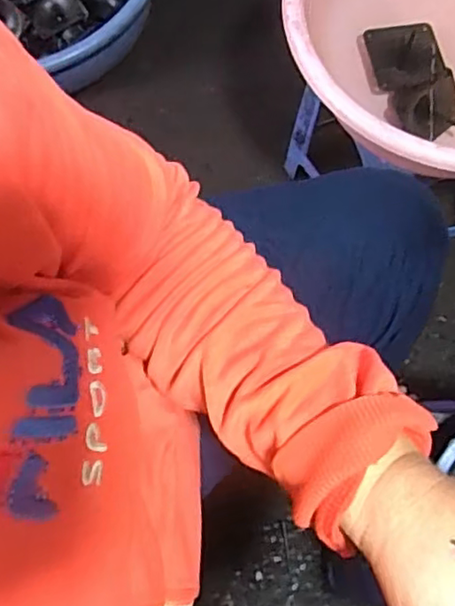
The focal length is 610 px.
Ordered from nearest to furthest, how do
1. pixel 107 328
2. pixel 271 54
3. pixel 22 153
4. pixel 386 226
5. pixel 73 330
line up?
pixel 22 153
pixel 73 330
pixel 107 328
pixel 386 226
pixel 271 54

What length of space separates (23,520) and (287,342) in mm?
130

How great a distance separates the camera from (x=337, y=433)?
25.0 cm

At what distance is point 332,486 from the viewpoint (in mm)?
248

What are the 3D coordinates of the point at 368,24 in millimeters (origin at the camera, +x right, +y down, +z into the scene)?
(188, -372, 767)

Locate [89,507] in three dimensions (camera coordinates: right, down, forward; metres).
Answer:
(-0.047, 0.071, 0.226)

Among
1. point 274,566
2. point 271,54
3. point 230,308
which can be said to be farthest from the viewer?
point 271,54

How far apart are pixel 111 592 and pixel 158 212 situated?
0.545ft

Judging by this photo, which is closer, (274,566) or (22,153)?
(22,153)

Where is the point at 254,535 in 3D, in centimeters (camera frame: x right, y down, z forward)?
(5.0, 39.6, 107.6)

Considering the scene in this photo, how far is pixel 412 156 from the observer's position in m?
0.61

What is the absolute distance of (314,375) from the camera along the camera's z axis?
0.27 metres

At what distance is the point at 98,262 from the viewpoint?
26.8 centimetres

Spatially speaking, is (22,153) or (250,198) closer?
(22,153)

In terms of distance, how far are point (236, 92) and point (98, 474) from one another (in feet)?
4.34

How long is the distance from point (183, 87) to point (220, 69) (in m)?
0.10

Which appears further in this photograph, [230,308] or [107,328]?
[230,308]

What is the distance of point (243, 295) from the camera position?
0.30m

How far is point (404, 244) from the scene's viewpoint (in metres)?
0.48

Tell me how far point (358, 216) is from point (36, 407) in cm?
34.9

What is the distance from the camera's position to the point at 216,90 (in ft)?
4.76

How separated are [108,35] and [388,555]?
1122 millimetres

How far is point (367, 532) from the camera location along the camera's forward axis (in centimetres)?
24.2
